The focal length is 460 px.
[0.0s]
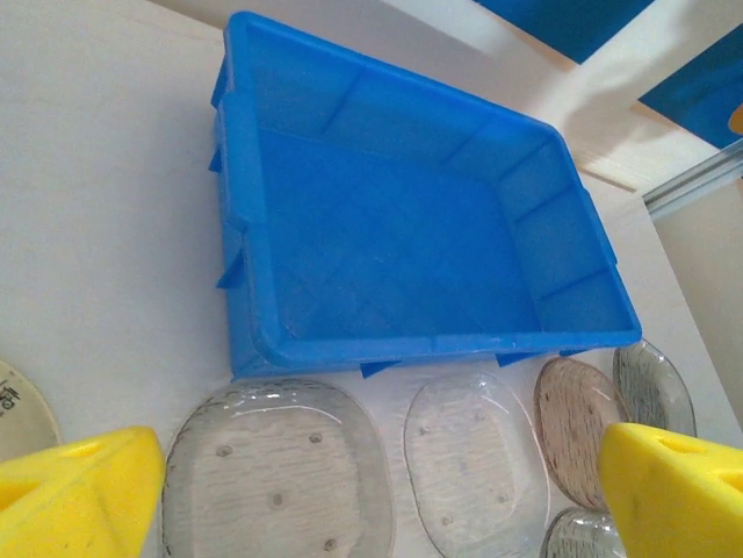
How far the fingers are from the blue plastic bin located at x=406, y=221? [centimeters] 36.0cm
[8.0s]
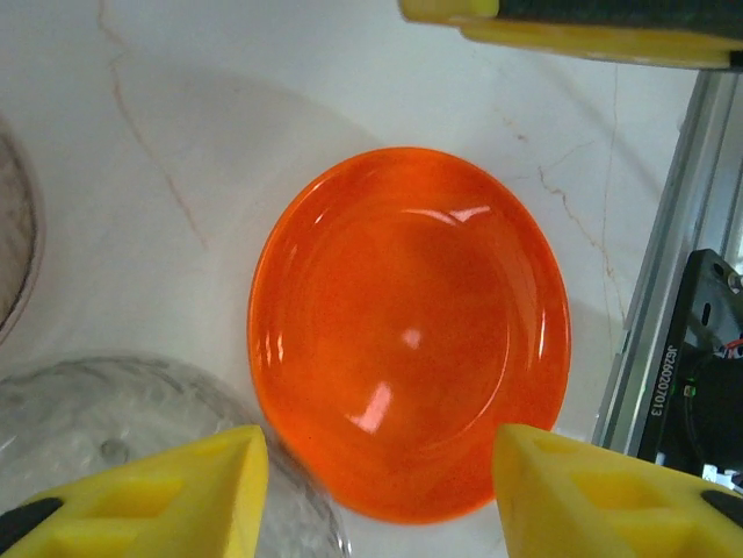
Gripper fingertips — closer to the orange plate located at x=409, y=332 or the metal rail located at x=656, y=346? The orange plate
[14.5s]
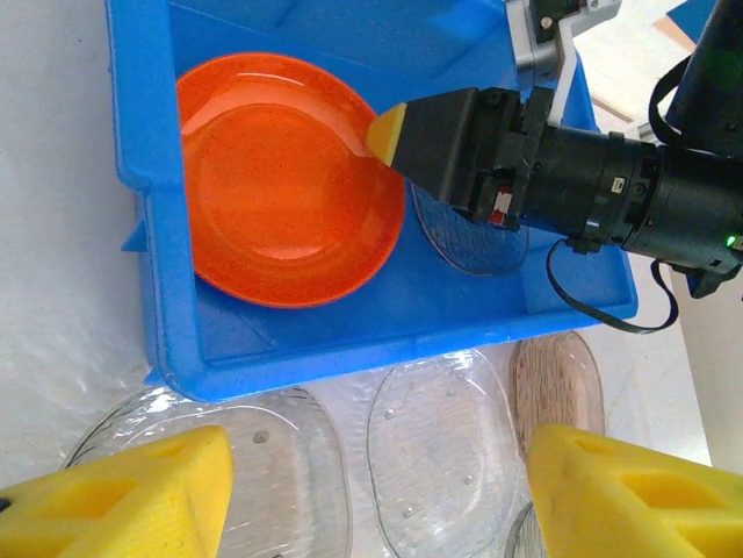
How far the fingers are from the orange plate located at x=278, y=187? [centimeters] 20.9cm
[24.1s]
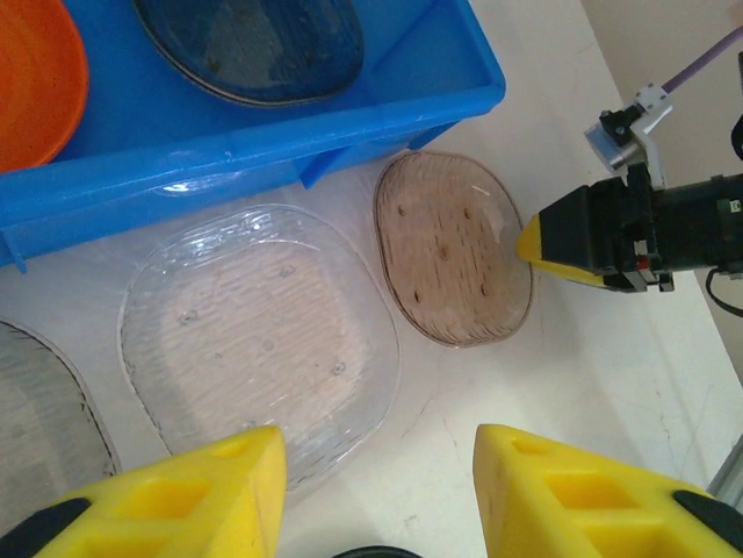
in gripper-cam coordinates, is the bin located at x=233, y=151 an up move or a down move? Up
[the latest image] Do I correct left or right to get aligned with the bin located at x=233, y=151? Left
